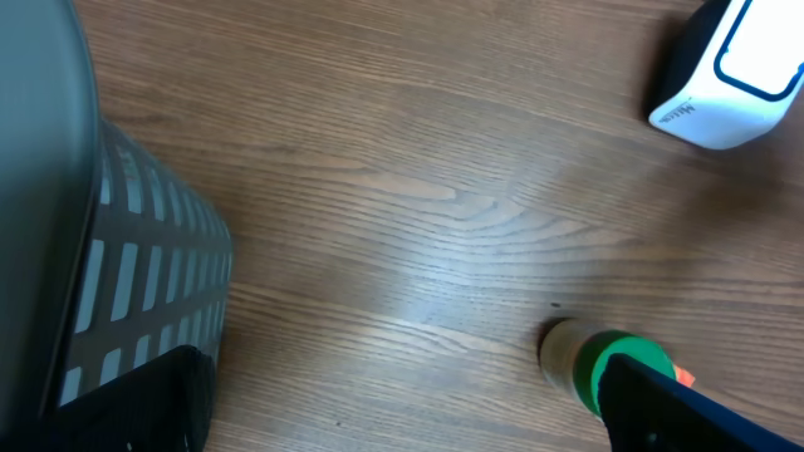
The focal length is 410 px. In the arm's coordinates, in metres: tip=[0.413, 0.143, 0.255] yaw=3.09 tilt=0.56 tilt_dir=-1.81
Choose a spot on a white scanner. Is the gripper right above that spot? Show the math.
White scanner: pixel (729, 63)
Spot straight below the gripper: (366, 295)
Error right in the picture ≈ 0.289 m
Error up in the picture ≈ 0.192 m
Picture right, in the arm's axes = (cos(yaw), sin(yaw)) = (cos(3.09), sin(3.09)) = (-0.999, 0.052)
Picture up, in the arm's axes = (-sin(yaw), cos(yaw)) = (-0.052, -0.999)
Move = error right × picture right + error up × picture up = 0.289 × (-0.999, 0.052) + 0.192 × (-0.052, -0.999) = (-0.299, -0.177) m
New position = tip + move = (0.413, 0.143) + (-0.299, -0.177) = (0.114, -0.034) m
Length of the move = √((-0.299)² + (-0.177)²) = 0.347 m
Lined up (within 0.02 m)? 0.347 ≥ 0.02, so no
